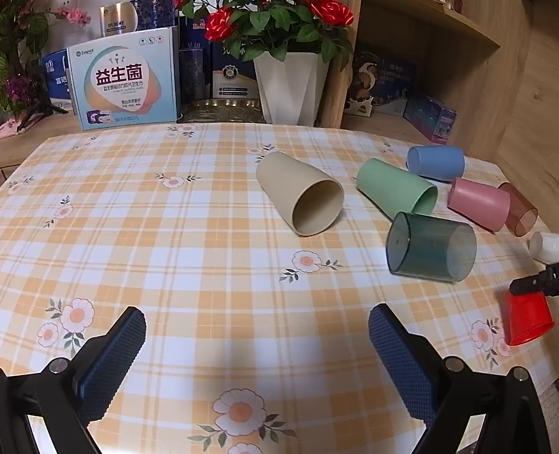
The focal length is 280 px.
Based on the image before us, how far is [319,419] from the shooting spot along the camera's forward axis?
0.173 meters

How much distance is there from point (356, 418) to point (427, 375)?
15.2 cm

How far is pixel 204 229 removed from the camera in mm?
308

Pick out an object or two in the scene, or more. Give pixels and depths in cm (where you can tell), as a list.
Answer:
- white flower pot (291, 89): 51.6 cm
- red cup (527, 318)
- checked tablecloth (176, 253): 27.7 cm

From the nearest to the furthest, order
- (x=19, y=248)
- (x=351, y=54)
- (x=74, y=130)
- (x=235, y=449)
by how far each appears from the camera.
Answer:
(x=235, y=449) < (x=19, y=248) < (x=351, y=54) < (x=74, y=130)

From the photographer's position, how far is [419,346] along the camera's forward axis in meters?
0.080

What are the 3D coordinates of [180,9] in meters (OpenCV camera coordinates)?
(-0.195, -0.457, 0.418)

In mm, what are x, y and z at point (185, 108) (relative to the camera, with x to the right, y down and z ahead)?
(-245, -319, 663)

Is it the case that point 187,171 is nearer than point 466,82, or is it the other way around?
point 187,171

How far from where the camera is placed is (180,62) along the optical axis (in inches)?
23.76

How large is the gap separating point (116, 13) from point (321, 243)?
0.742 m

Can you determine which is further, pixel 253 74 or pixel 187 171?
pixel 253 74

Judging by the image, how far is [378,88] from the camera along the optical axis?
0.766 metres

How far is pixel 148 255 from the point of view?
26.8 cm

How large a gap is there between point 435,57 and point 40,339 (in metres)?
1.132

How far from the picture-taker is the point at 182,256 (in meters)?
0.274

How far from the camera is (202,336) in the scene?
0.702 feet

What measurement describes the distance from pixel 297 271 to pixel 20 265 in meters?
0.333
